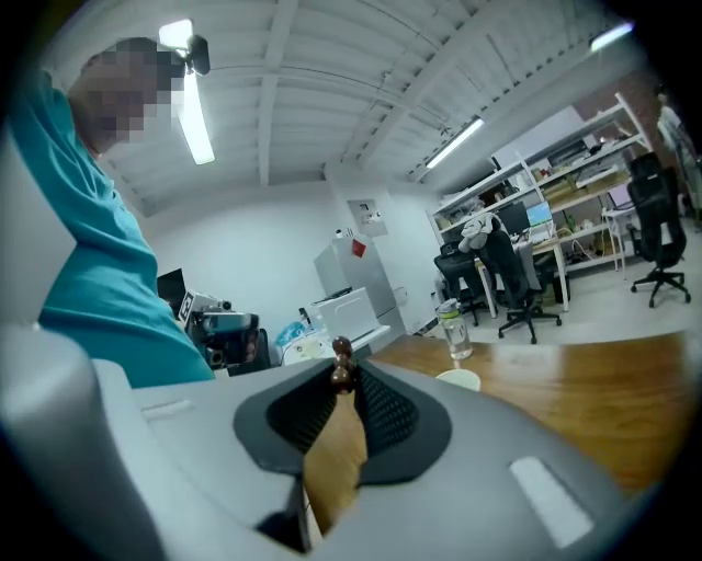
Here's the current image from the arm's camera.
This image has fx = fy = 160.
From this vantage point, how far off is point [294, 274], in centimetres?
About 269.6 cm
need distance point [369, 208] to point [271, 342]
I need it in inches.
About 126.7 in
